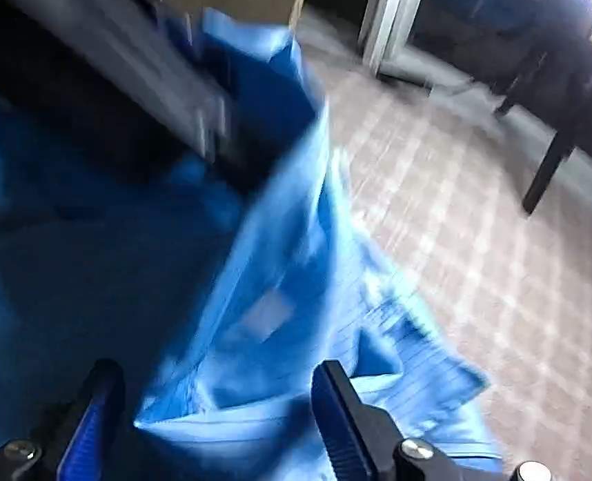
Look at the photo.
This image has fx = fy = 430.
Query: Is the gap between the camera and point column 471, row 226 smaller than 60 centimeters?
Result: yes
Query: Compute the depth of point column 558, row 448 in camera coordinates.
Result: 20 centimeters
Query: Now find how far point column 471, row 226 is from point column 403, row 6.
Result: 29 centimeters
